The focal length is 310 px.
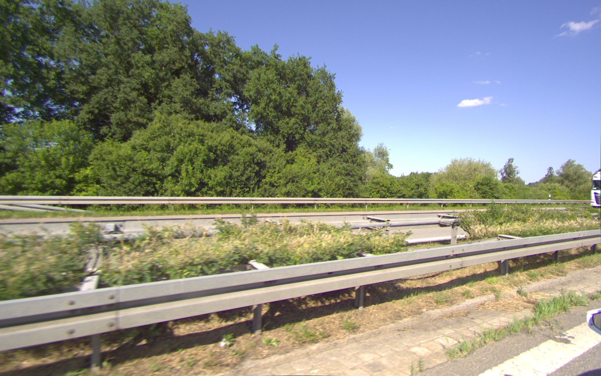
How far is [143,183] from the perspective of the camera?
16283 mm

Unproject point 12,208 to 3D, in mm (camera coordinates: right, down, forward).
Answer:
(-13080, 779, 13872)

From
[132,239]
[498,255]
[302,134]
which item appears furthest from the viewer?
[302,134]

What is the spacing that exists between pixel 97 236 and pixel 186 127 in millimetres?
15353

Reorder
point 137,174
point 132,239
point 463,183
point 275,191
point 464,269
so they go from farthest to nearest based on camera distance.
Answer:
1. point 463,183
2. point 275,191
3. point 137,174
4. point 464,269
5. point 132,239

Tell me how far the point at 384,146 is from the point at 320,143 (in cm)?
1990

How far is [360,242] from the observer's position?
3.49 meters

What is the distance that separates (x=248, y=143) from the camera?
19710 mm

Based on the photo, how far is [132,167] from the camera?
15.8 metres

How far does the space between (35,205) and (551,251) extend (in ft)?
57.5

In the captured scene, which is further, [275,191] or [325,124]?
[325,124]

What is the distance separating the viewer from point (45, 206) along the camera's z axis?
13.1 metres

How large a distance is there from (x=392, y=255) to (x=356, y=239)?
48 centimetres

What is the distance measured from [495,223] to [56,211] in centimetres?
1458

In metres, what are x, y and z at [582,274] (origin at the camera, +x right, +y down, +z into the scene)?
(5.48, 1.58, 6.03)

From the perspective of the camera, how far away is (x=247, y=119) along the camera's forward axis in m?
25.1

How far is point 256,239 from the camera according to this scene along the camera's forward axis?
127 inches

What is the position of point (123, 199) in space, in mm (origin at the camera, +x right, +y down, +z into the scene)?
(-7787, 385, 13375)

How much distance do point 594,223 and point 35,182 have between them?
1989 centimetres

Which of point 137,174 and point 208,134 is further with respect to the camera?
point 208,134

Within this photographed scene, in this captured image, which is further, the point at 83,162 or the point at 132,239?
the point at 83,162

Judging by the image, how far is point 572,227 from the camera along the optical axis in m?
6.71

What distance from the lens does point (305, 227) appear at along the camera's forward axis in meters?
4.11
